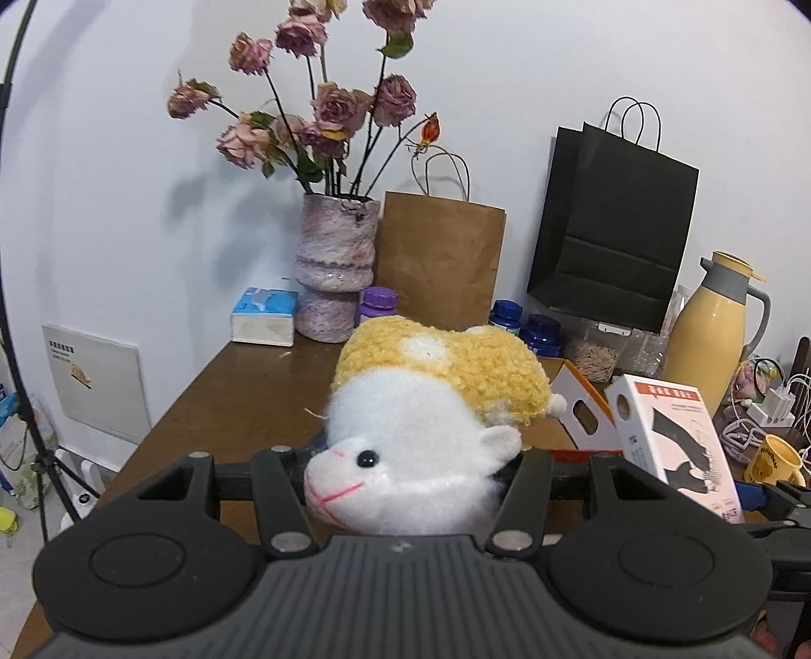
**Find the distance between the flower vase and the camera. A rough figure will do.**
Along the camera's viewing axis, the flower vase is 53 cm out.

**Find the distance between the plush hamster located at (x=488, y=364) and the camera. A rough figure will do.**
Along the camera's viewing axis, the plush hamster located at (x=488, y=364) is 14 cm out.

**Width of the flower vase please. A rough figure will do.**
The real-world width of the flower vase is close to 13 cm.

